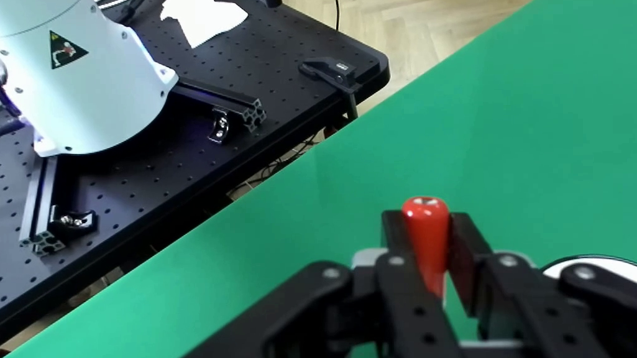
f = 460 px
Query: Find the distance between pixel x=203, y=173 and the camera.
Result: Around 0.516 meters.
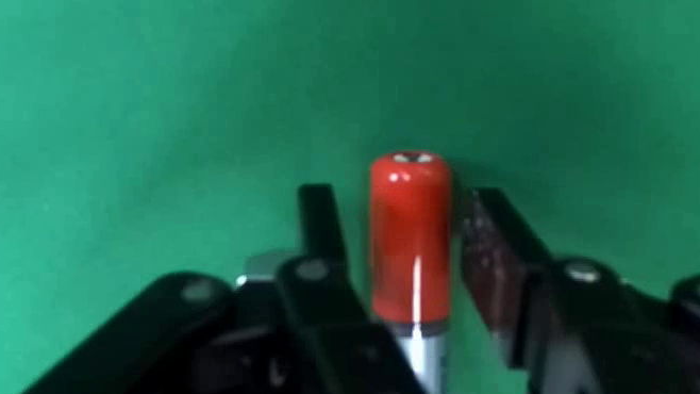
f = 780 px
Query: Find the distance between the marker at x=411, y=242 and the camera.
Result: Around 0.173 meters.
